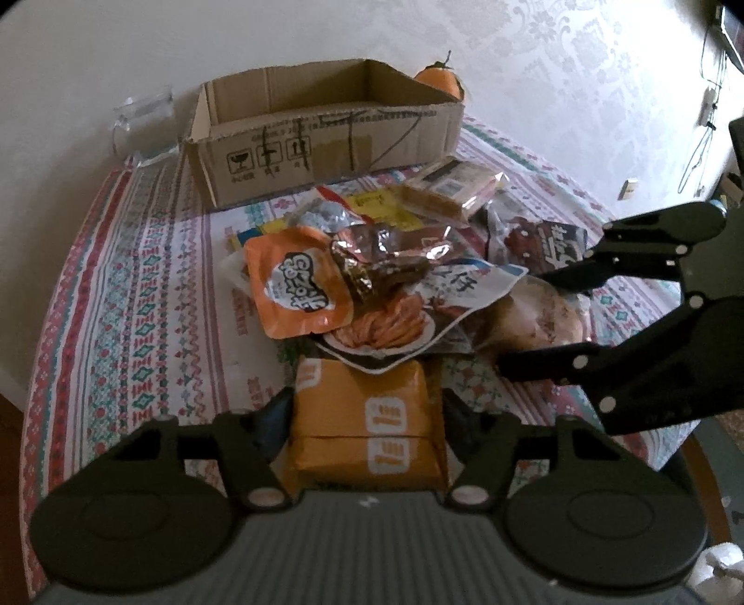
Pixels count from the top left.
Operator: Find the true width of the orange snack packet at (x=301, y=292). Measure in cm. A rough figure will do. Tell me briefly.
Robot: For the orange snack packet at (x=301, y=292), the width is 5cm.
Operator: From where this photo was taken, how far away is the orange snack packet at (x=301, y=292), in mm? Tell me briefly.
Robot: Along the camera's viewing axis, the orange snack packet at (x=301, y=292) is 180mm out.
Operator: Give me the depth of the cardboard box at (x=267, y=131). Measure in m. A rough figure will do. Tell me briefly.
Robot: Along the camera's viewing axis, the cardboard box at (x=267, y=131) is 0.24m out.
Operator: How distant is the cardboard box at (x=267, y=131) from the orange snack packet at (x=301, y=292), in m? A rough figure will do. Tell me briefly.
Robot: distance from the orange snack packet at (x=301, y=292) to the cardboard box at (x=267, y=131) is roughly 0.15m
